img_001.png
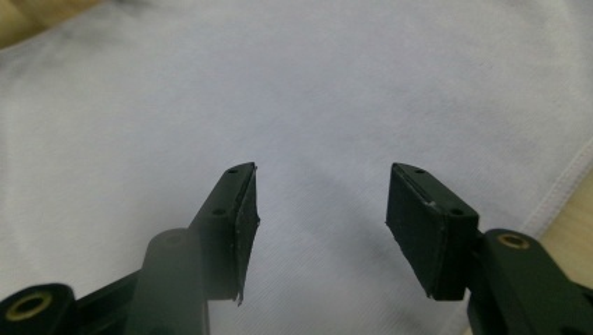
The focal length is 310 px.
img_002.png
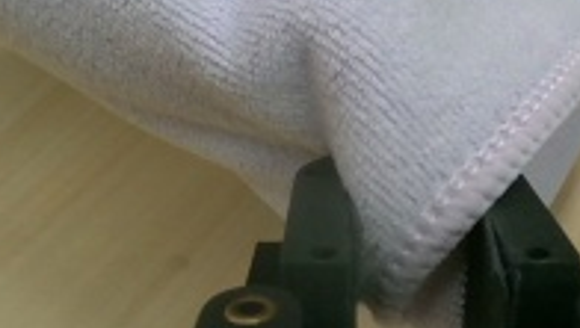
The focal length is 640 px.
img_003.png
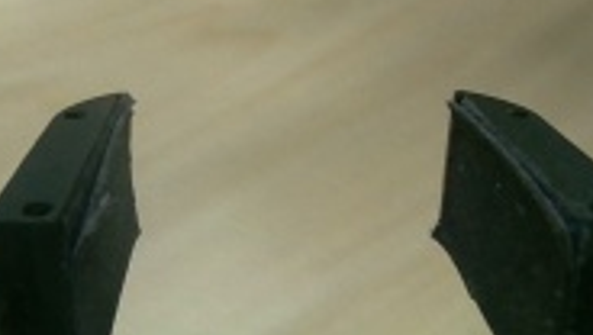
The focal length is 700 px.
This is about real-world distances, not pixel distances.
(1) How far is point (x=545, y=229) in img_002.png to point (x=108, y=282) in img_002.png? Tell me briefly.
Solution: Somewhere around 14.6 cm.
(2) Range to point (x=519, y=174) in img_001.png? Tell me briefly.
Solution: Maybe 14.1 cm.
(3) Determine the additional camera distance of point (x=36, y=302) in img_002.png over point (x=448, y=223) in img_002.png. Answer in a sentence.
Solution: Point (x=36, y=302) in img_002.png sits 10.1 cm further back.
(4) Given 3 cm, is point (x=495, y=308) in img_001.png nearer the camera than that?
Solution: No
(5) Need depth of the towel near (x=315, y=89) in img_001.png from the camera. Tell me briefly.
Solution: Approximately 19.0 cm.
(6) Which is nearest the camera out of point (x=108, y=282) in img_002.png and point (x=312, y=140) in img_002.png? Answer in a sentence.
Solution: Point (x=312, y=140) in img_002.png is closer to the camera.
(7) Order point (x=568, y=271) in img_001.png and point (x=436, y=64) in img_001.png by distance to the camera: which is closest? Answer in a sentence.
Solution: Point (x=568, y=271) in img_001.png is closest.
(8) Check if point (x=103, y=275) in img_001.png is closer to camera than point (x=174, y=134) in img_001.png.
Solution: Yes
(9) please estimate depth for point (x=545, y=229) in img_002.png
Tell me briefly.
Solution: 8.2 cm from the camera.
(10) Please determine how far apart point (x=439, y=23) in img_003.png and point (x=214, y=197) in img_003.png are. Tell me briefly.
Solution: About 13.1 cm.
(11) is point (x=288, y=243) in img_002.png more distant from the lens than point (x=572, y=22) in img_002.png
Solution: No
